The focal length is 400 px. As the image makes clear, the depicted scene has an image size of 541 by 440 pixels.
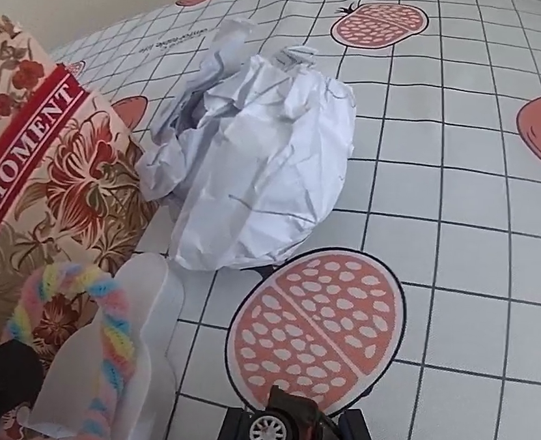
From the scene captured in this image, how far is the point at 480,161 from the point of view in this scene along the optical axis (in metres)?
0.159

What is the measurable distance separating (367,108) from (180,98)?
9.7 centimetres

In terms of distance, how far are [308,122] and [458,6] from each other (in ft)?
0.703

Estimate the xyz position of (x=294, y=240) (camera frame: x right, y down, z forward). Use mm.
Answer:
(8, 7, 132)

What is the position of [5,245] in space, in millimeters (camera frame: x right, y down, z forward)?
(-97, 3, 124)

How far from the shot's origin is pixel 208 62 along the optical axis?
142 millimetres

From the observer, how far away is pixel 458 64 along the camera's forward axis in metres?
0.201

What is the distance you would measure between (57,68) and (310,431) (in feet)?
0.514

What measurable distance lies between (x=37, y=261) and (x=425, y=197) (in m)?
0.157

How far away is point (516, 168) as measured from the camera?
152 mm

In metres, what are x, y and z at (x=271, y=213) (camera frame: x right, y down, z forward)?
(0.000, -0.002, 0.124)

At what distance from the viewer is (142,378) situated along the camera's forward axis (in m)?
0.123

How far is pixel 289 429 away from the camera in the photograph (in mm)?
89

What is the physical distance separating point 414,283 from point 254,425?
0.259 feet

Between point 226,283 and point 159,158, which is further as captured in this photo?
point 226,283

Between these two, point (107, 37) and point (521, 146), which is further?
point (107, 37)

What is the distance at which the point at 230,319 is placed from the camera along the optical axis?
0.498 ft

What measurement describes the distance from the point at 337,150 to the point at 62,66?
0.366 feet

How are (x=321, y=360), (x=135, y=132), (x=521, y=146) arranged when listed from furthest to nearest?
(x=135, y=132), (x=521, y=146), (x=321, y=360)

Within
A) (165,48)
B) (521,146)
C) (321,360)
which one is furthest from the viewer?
(165,48)

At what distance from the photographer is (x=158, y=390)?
0.416ft

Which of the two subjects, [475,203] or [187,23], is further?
[187,23]

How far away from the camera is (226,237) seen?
0.418 feet
